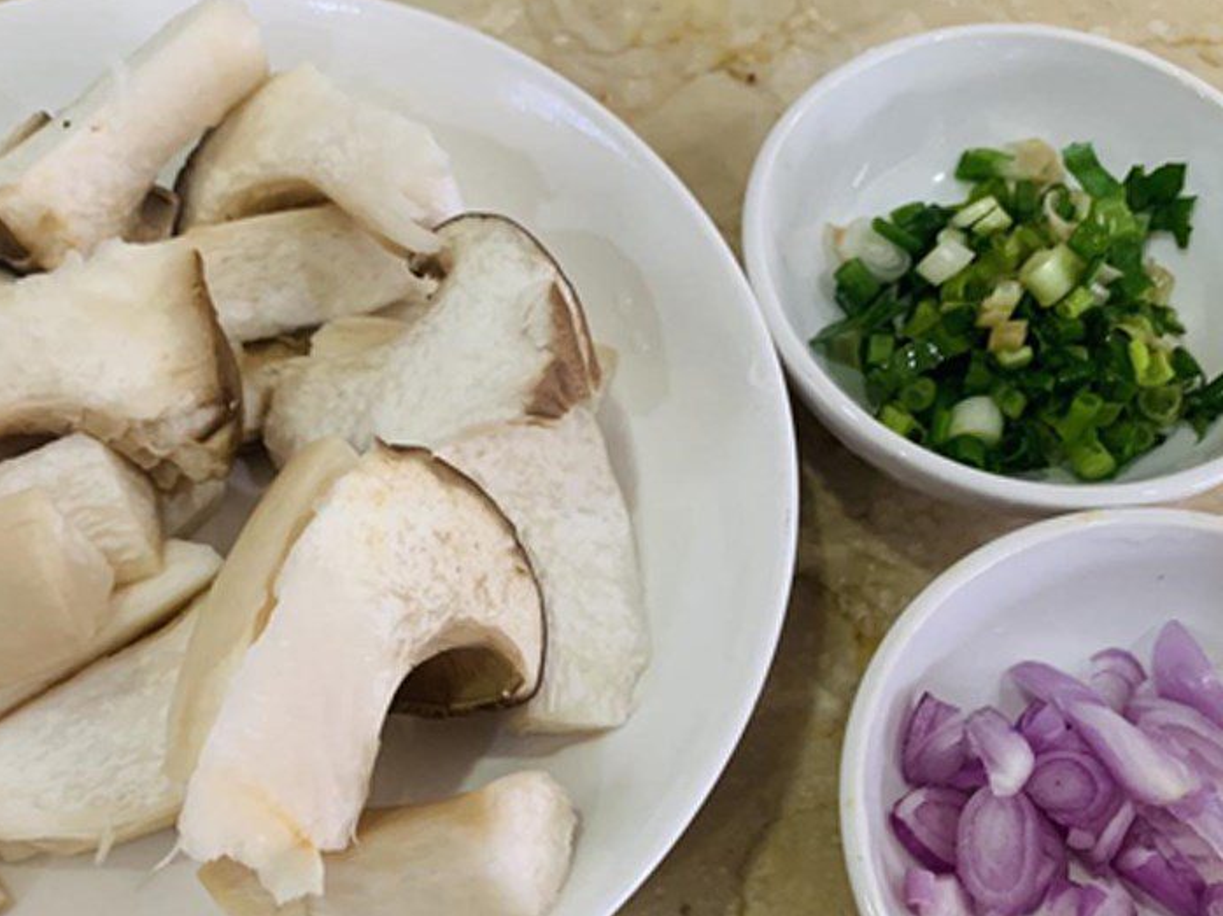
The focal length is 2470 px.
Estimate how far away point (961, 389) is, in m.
0.527
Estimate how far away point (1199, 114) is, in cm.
55.5
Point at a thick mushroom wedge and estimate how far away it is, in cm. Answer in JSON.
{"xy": [354, 661], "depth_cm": 42.0}
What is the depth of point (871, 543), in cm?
53.8
